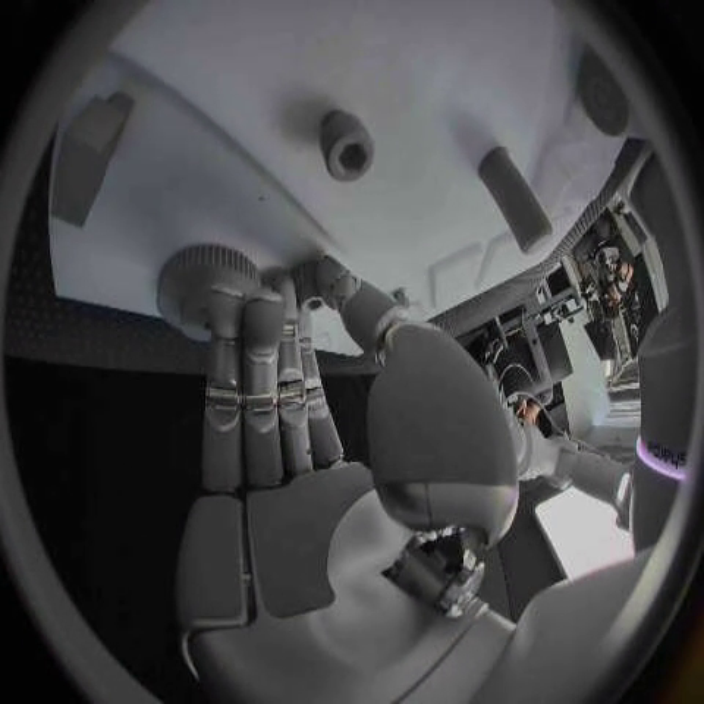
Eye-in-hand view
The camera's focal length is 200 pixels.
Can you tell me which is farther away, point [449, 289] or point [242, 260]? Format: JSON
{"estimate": "point [449, 289]"}
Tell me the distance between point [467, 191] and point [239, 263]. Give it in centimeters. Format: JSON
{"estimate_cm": 12.4}
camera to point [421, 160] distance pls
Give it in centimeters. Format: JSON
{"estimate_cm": 6.5}
